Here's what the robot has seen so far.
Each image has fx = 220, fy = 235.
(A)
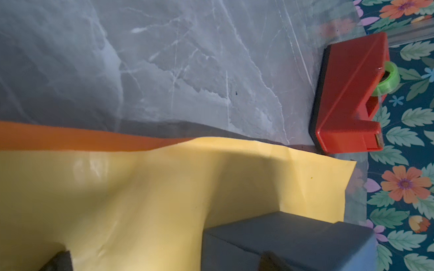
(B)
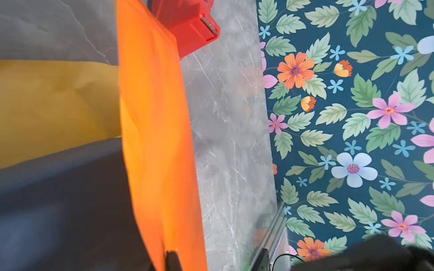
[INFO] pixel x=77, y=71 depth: 16.4 centimetres
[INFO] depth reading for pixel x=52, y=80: 14.5 centimetres
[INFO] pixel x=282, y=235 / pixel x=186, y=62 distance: 59.2 centimetres
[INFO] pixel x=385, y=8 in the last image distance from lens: 58.2 centimetres
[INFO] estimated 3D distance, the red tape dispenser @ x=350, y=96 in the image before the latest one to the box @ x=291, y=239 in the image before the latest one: 23.5 centimetres
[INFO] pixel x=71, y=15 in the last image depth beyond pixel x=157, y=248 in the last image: 8.1 centimetres
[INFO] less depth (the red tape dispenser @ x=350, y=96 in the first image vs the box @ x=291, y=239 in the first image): the box
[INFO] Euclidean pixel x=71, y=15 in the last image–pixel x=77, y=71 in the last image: 4.4 centimetres
